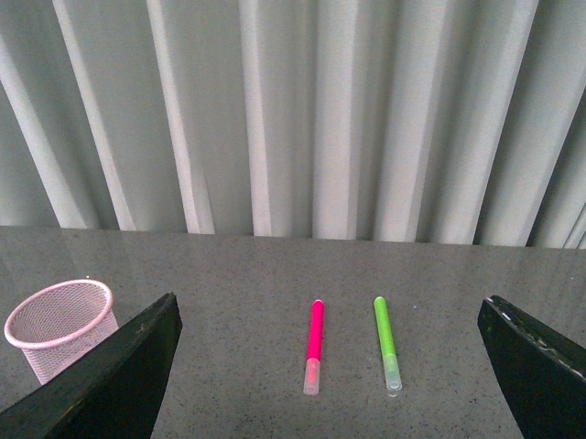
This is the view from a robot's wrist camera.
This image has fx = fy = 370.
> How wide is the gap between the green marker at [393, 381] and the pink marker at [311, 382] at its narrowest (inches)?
Around 2.5 inches
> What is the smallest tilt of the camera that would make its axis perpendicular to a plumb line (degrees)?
Around 28°
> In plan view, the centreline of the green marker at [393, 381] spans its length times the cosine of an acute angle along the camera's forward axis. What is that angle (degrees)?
Around 5°
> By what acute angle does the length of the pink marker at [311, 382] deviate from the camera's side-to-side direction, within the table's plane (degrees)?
Around 83°
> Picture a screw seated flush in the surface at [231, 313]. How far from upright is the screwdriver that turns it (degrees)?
Around 0°
